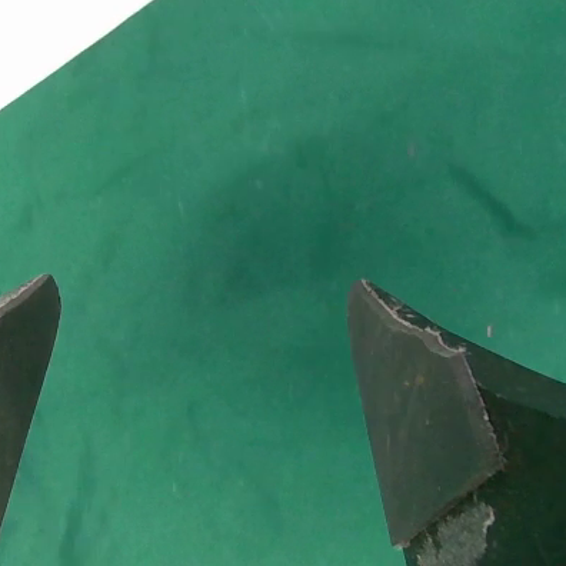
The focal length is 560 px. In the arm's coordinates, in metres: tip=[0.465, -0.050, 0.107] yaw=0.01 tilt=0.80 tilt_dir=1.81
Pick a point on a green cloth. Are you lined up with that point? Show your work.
Green cloth: at (413, 90)
Going straight down, the gripper lands at: (257, 249)
Error right in the image ~ 0.059 m
Error up in the image ~ 0.062 m
Image right, in the arm's axes = (cos(yaw), sin(yaw)) = (cos(0.01), sin(0.01)) = (1.000, 0.010)
Image up, in the arm's axes = (-sin(yaw), cos(yaw)) = (-0.010, 1.000)
Move = error right * image right + error up * image up = 0.059 * (1.000, 0.010) + 0.062 * (-0.010, 1.000) = (0.058, 0.063) m
Target = tip + move = (0.465, -0.050) + (0.058, 0.063) = (0.523, 0.013) m
Distance to move = sqrt(0.058**2 + 0.063**2) = 0.086 m
Lined up (within 0.02 m)? 0.086 >= 0.02, so no
